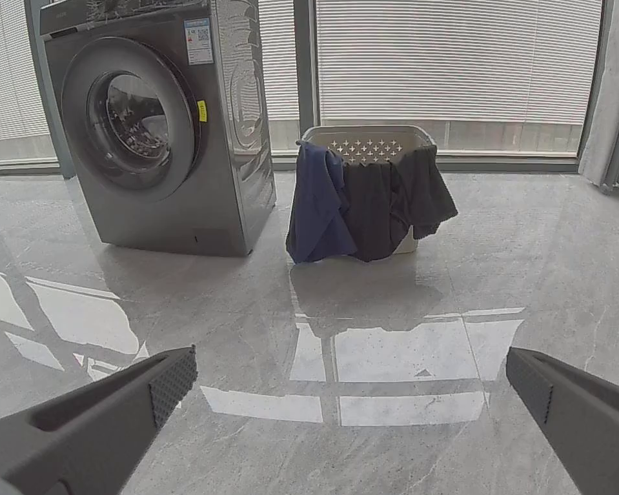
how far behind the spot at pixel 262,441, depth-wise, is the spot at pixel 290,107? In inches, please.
35.0
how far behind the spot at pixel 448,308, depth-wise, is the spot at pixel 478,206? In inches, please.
15.8
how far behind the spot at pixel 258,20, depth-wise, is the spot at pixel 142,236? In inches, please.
6.0
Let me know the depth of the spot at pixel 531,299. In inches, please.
32.4
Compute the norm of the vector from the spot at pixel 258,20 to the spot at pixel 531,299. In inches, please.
47.4
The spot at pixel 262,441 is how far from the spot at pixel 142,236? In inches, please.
30.9
